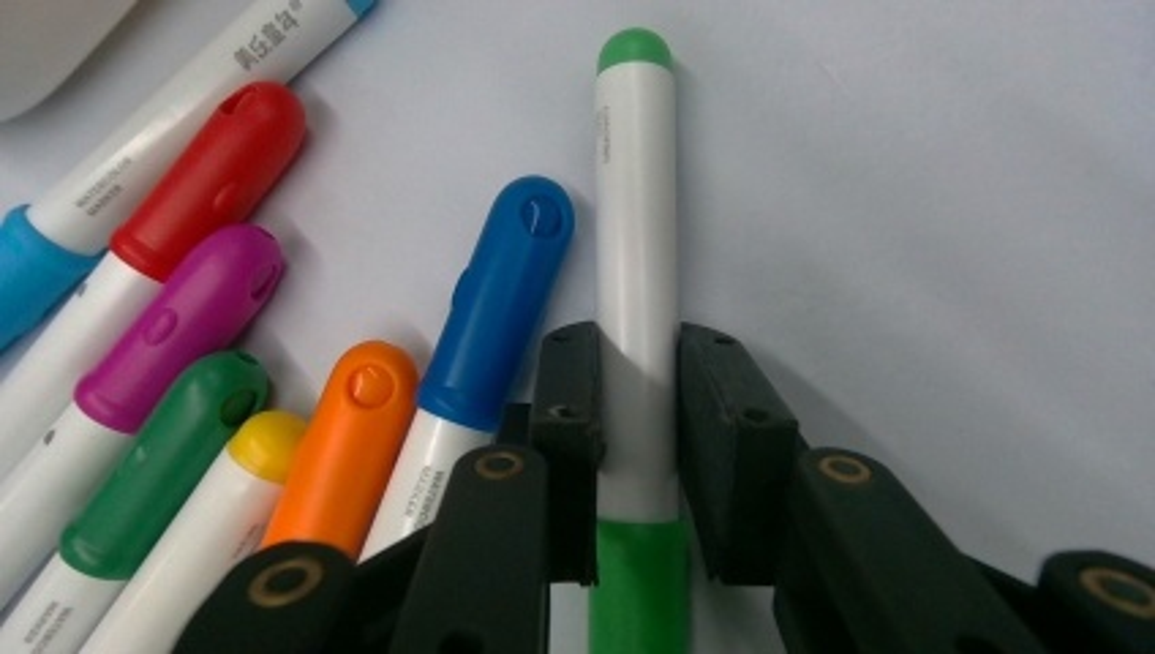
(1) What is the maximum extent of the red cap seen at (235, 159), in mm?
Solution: 48 millimetres
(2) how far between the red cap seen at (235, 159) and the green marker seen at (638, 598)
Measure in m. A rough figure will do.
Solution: 0.11 metres
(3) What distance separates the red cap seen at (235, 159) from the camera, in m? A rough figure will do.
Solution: 0.12 metres
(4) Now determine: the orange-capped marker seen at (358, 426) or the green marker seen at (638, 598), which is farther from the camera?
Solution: The orange-capped marker
